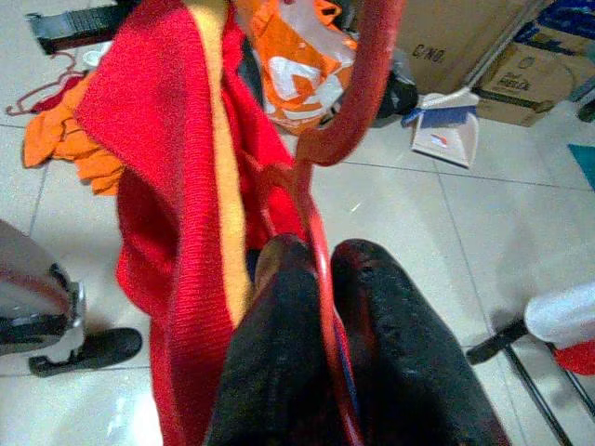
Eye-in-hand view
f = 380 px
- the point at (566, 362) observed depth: 32.1 inches
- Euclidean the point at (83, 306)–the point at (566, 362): 37.2 inches
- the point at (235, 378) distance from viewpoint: 2.2 inches
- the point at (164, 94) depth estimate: 5.0 inches
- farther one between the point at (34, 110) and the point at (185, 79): the point at (34, 110)
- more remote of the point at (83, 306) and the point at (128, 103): the point at (83, 306)
